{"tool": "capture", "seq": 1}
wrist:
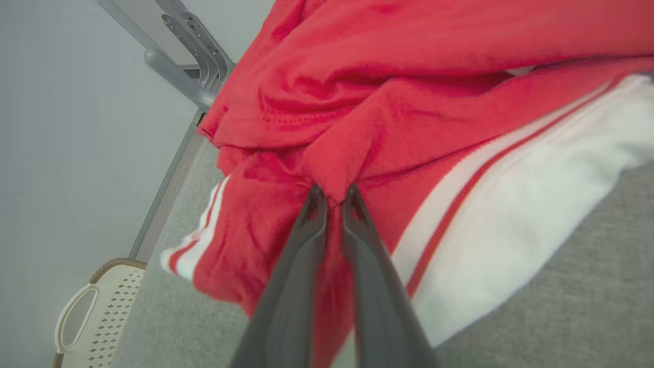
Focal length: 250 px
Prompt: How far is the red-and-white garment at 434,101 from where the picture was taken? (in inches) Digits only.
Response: 4.5

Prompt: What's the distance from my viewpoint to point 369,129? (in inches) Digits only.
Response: 4.5

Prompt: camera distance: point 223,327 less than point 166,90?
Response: yes

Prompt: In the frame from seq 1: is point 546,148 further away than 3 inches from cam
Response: yes

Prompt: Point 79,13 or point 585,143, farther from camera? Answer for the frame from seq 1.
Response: point 79,13

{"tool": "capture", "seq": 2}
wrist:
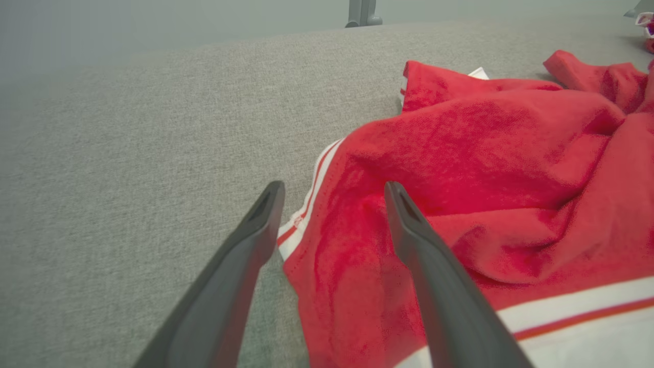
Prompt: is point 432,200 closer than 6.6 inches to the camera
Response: yes

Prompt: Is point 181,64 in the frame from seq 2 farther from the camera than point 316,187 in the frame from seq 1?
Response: yes

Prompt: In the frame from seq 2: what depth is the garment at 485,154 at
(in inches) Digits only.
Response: 4.4

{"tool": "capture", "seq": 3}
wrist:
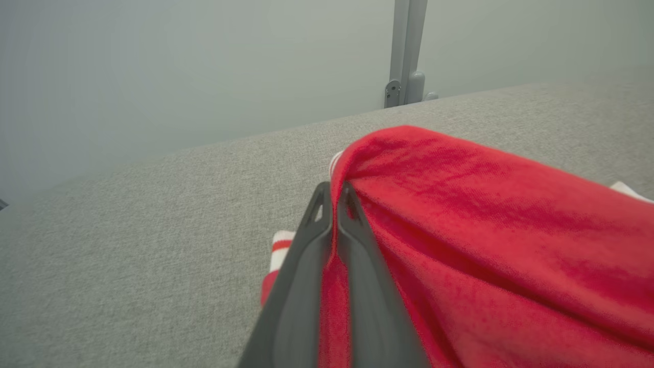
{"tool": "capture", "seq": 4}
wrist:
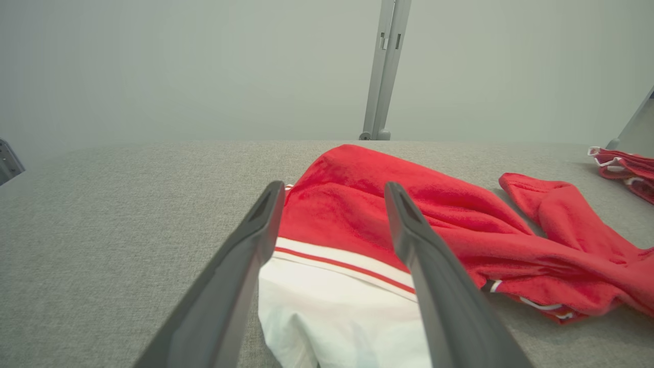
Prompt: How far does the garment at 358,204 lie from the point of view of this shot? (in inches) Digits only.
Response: 8.0

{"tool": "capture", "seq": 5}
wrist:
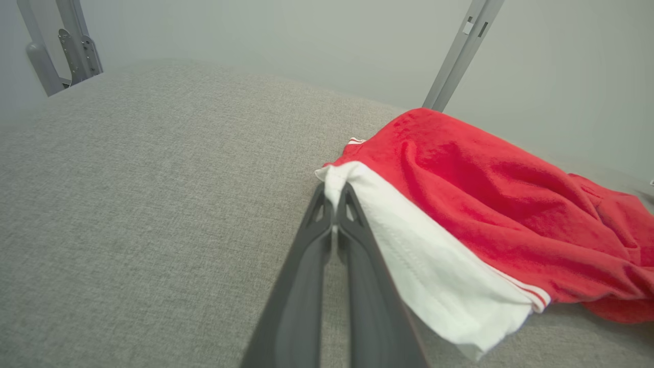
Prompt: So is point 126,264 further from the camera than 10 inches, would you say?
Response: no

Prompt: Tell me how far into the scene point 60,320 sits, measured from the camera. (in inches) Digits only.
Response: 4.6

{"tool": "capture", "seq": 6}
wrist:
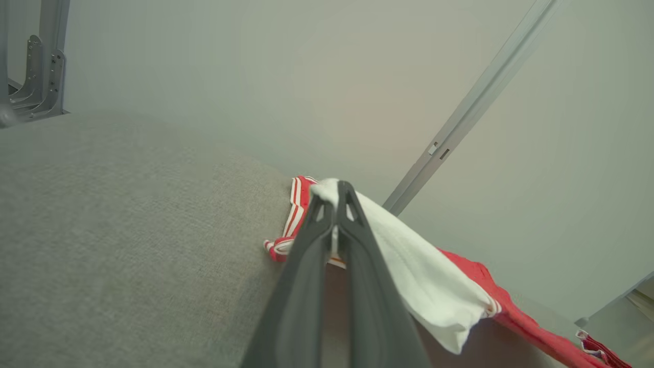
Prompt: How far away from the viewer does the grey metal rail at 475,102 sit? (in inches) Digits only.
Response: 25.0

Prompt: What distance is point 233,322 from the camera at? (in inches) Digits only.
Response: 7.3

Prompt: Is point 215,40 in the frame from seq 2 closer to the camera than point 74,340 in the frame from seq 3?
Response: no

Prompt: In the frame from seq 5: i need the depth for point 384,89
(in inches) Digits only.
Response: 27.9

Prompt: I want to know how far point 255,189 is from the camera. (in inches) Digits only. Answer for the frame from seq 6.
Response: 13.7

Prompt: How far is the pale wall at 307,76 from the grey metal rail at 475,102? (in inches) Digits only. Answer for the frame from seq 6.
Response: 17.1

